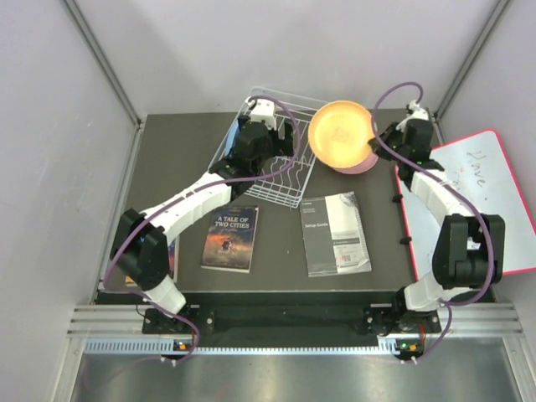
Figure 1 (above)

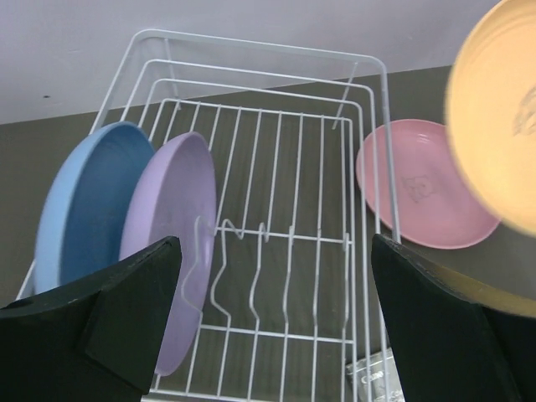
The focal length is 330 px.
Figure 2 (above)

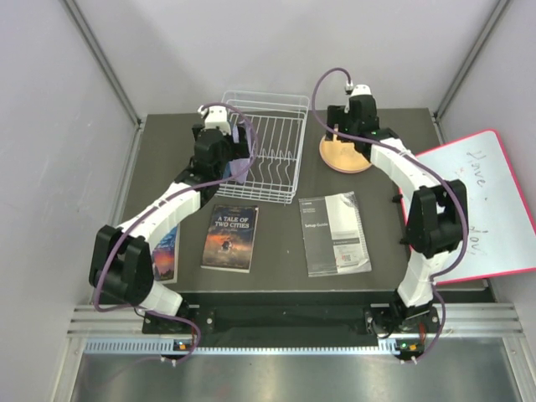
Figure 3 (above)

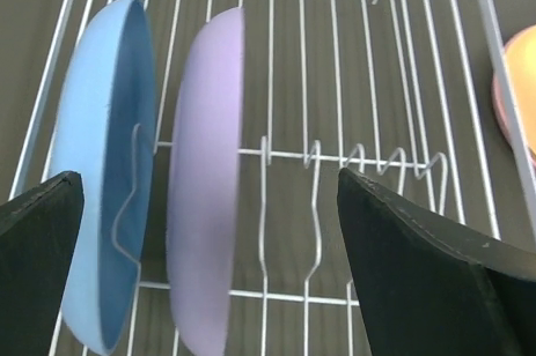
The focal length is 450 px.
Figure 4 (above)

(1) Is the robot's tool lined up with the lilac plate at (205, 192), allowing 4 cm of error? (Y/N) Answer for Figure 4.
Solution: Y.
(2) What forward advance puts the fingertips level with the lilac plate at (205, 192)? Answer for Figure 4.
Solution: Close to 1.2 cm.
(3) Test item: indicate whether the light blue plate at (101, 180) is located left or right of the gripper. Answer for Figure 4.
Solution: The light blue plate at (101, 180)? left.
